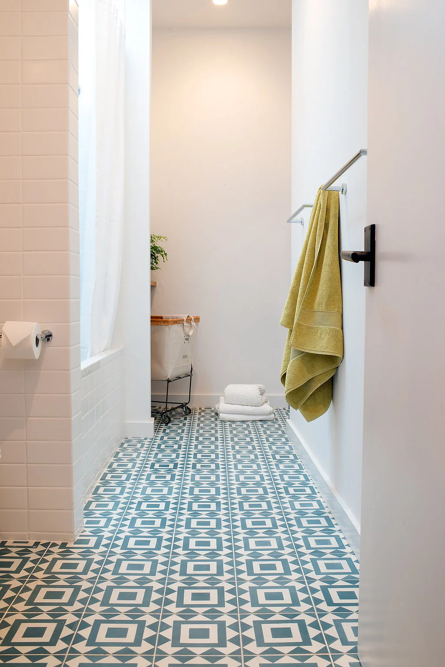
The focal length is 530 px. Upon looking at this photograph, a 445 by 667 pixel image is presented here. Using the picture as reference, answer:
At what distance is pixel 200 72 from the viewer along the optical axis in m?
3.90

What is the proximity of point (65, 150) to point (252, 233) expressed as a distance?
2.33 meters

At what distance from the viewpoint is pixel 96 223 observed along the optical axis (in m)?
2.48

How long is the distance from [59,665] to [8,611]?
0.28m

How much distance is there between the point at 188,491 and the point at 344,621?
1.04 m

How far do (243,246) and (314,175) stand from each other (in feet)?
4.93

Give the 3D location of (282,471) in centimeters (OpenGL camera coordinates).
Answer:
(29, -67, -258)

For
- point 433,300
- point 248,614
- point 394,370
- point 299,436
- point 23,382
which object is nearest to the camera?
point 433,300

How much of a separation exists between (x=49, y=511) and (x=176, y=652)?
2.51 feet

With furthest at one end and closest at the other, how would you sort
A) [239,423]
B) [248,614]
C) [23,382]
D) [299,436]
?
[239,423], [299,436], [23,382], [248,614]

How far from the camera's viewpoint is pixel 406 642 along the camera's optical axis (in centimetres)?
92

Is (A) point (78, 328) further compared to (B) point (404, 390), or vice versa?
(A) point (78, 328)

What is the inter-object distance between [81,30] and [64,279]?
4.11 ft

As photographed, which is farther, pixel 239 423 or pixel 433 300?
pixel 239 423

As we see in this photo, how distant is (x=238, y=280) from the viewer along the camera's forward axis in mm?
3990

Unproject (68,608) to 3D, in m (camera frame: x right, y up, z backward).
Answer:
(-0.42, -0.74, -1.43)

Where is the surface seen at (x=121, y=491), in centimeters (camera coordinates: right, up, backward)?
(-44, -68, -230)

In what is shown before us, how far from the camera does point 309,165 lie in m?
2.63

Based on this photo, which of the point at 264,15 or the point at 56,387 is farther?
the point at 264,15

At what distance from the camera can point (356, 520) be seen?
1779 mm

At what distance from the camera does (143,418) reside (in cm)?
321

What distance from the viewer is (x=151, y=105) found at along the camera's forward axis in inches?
155

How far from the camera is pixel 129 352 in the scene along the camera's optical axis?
3184 mm
